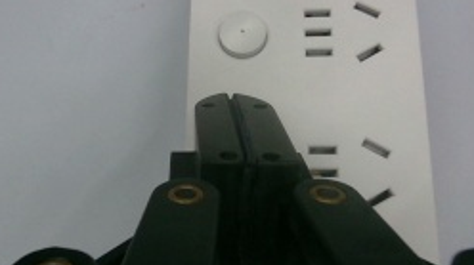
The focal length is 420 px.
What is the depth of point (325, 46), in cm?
12.7
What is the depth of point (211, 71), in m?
0.131
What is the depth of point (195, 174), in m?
0.091
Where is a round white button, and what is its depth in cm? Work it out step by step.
Pixel: (243, 29)
Opposite edges: (218, 35), (266, 35)
Size in pixels = 266 - 218 = 48 px
Real size ≈ 1.5 cm
Depth = focal length × real size / size in pixels = 420 × 1.5 / 48 = 13.1 cm
